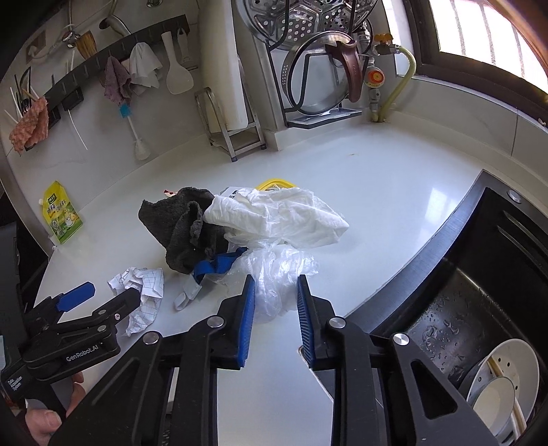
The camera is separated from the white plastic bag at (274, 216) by 0.155 m.
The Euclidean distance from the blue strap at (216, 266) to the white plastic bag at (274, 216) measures 0.068 m.
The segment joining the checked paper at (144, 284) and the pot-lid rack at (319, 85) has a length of 0.431 m.
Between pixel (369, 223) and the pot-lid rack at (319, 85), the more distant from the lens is the pot-lid rack at (319, 85).
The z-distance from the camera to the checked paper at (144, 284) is 0.164 m.
